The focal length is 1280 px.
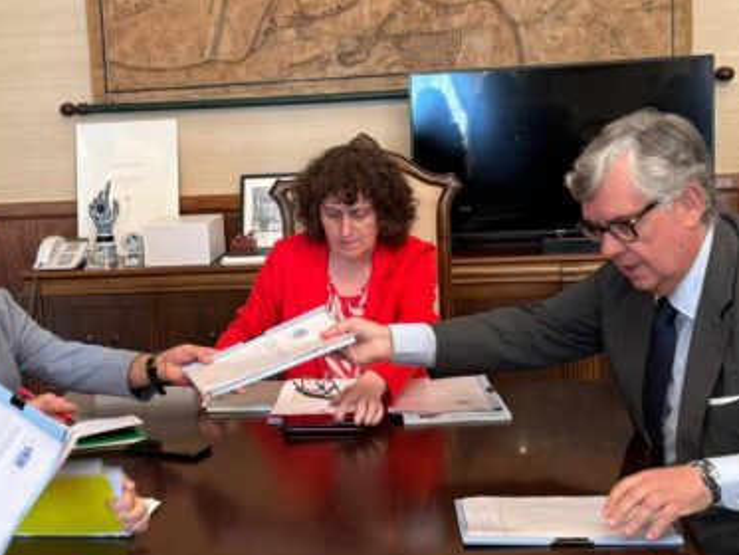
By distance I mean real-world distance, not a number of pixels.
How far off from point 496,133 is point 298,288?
4.83 feet

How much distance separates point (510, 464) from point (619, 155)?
1.91 feet

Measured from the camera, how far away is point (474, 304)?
4485 millimetres

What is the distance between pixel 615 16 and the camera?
15.4 ft

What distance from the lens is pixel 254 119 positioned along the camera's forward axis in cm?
489

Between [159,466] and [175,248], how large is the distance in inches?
88.6

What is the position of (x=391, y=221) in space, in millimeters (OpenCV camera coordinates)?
(55, -148, 3365)

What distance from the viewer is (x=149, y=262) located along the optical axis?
458 cm

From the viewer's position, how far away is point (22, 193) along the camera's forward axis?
16.4ft

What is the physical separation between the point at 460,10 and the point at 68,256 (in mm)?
1697

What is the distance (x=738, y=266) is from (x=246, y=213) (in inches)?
107

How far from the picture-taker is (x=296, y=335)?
8.71 ft

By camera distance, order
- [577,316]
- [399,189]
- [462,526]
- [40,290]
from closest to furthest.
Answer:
[462,526]
[577,316]
[399,189]
[40,290]

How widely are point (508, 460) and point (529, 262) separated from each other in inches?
85.4

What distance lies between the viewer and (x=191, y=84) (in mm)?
4853

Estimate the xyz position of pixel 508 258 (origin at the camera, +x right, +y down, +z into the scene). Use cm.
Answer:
(47, -7, 447)

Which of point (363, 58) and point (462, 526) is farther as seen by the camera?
point (363, 58)

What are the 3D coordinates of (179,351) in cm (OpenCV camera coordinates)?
(-42, 16, 281)

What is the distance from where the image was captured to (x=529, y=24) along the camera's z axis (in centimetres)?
472

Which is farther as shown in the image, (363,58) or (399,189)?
(363,58)

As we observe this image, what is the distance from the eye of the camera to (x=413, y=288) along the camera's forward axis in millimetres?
3377

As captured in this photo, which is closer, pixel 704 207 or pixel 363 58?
pixel 704 207

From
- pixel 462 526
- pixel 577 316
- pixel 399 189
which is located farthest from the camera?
pixel 399 189
